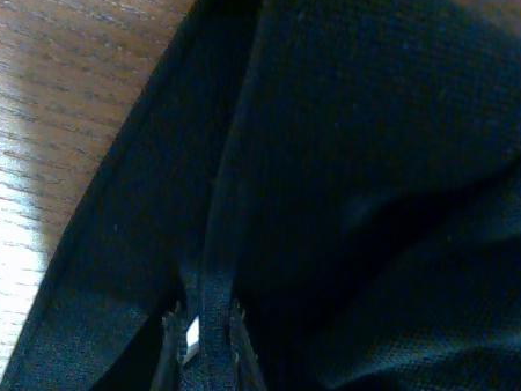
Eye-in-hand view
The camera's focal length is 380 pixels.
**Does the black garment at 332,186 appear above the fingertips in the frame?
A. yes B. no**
A

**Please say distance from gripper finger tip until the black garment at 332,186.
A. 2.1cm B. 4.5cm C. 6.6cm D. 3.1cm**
B

